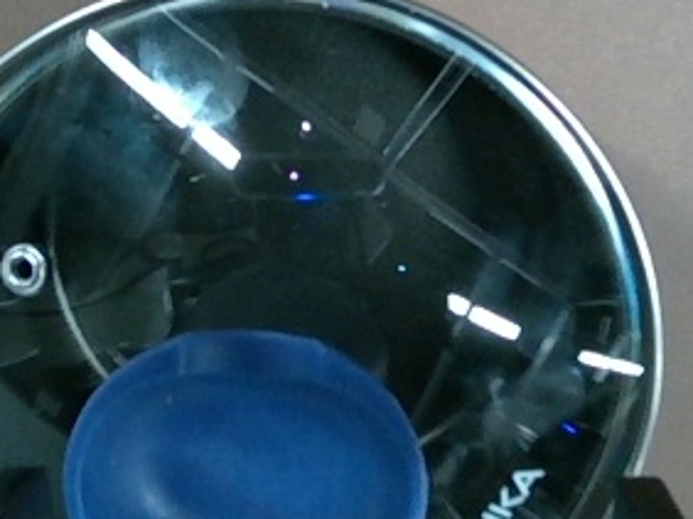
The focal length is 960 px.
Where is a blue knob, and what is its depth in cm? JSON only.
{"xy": [244, 483], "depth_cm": 16.1}
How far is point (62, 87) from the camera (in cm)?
20.0
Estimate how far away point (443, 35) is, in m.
0.190
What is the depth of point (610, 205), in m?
0.203
